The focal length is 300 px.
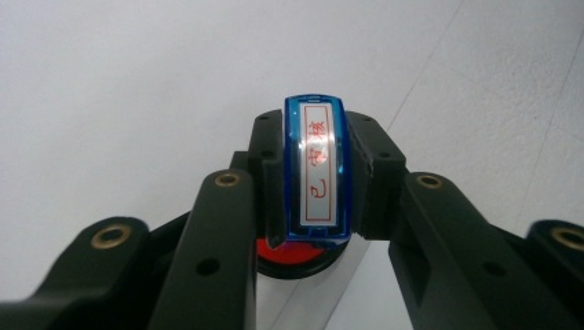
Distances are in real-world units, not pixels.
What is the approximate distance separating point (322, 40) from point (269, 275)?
160mm

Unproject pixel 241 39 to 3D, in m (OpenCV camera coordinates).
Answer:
(-0.035, -0.087, 0.205)

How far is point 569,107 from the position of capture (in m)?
0.21

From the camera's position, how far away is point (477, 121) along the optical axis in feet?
0.65

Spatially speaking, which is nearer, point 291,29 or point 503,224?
point 503,224

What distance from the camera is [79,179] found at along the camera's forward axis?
0.16 metres

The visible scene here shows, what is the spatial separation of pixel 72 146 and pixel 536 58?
32.0cm

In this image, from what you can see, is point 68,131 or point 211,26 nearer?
point 68,131

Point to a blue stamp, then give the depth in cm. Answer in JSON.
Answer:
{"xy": [314, 168], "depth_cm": 8.6}

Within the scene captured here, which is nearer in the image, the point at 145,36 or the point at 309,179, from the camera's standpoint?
the point at 309,179

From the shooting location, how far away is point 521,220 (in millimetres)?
175

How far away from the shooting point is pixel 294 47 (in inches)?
8.10

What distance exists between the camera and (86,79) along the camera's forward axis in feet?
0.60

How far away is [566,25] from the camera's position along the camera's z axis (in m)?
0.24

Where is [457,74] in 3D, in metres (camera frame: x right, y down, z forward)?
(0.117, -0.064, 0.209)

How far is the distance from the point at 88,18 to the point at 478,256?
254mm

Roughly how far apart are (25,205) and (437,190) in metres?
0.19

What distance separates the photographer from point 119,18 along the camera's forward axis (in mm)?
203
